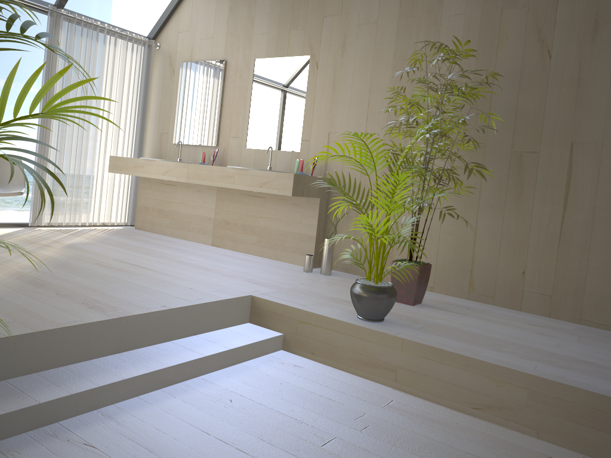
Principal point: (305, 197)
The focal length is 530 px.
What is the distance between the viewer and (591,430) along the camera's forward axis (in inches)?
84.5

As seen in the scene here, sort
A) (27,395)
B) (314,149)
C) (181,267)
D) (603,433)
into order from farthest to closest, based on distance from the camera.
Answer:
(314,149) > (181,267) > (603,433) > (27,395)

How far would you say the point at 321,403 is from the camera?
7.83 feet

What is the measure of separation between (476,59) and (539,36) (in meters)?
0.44

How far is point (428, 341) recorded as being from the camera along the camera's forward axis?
8.61 ft

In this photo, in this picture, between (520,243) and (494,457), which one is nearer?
(494,457)

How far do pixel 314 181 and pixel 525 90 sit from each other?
172cm

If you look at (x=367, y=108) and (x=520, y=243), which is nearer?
(x=520, y=243)

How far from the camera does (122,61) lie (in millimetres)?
5610

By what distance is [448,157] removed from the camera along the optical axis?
343cm

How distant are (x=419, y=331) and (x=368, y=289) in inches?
13.5

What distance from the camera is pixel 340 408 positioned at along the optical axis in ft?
7.74

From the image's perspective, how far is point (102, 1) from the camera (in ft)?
49.0

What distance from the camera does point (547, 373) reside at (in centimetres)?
233

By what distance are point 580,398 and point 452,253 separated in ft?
5.79

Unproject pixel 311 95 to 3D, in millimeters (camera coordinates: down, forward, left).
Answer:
(-901, 4680, -56)

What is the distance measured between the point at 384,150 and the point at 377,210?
32cm

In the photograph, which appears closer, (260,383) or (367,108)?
(260,383)

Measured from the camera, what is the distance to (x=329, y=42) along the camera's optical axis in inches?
181

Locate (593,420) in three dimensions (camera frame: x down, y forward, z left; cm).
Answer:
(90, 214, -117)

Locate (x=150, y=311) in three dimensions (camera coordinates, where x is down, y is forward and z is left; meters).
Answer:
(0.57, 2.63, 0.77)

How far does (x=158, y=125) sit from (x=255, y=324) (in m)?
3.38

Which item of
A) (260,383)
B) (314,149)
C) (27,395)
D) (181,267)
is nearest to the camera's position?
(27,395)
